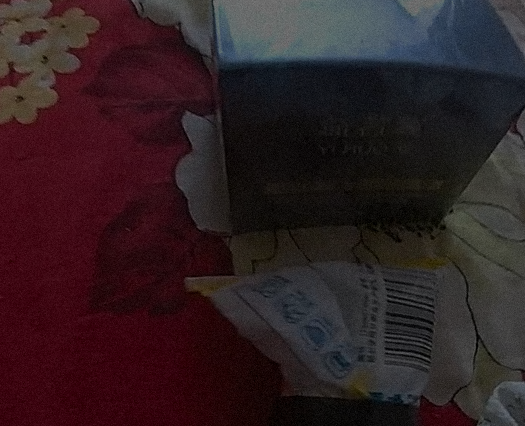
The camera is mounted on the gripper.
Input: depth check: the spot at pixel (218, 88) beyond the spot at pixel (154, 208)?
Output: No
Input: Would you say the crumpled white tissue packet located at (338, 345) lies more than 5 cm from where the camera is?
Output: Yes
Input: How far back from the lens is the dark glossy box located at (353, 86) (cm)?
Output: 9.3 cm
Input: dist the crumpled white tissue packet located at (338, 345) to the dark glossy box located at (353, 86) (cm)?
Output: 5.8 cm
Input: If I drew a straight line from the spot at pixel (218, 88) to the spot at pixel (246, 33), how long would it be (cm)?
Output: 1.4 cm
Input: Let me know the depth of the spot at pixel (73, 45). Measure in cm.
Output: 16.2 cm
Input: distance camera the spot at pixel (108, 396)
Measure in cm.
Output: 11.0 cm
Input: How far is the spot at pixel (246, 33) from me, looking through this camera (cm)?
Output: 9.2 cm
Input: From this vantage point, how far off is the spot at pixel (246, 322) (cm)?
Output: 10.3 cm
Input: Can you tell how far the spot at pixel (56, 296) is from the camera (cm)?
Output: 12.0 cm
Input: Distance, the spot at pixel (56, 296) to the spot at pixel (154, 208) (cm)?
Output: 4.0 cm
